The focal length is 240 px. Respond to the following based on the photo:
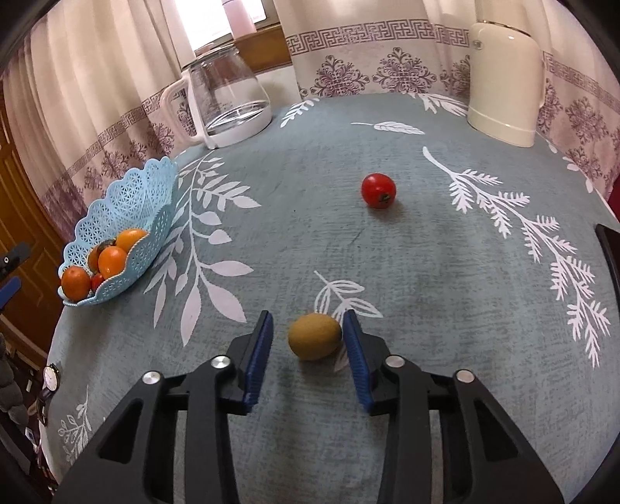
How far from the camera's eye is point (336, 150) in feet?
0.868

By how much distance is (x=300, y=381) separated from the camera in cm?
11.7

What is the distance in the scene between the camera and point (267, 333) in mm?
105

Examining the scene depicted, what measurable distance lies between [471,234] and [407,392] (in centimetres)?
14.0

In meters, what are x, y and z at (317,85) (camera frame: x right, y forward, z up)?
(0.022, 0.434, 0.380)

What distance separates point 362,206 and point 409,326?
0.359 feet

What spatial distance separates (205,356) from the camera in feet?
0.453

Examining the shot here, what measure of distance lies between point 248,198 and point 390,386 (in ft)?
0.732

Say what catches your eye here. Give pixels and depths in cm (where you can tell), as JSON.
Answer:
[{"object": "light blue lattice basket", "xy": [128, 204], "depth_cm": 27.5}, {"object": "cream appliance", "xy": [503, 73]}, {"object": "pink handle", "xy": [186, 123]}, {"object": "brown kiwi", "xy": [314, 336], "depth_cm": 11.4}, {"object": "loose red tomato", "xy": [378, 190], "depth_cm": 17.5}]

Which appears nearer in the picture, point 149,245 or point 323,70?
point 149,245

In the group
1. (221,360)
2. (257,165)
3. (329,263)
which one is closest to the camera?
(221,360)

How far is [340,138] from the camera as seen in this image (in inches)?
11.21

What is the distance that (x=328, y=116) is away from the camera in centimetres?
35.3

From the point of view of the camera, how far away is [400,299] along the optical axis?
0.134m

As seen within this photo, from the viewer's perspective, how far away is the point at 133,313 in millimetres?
177

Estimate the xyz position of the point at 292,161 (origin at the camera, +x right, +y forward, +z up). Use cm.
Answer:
(-1.9, 27.1, 11.4)

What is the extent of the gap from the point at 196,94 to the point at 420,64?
0.461 m

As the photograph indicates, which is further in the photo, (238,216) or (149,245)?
(238,216)
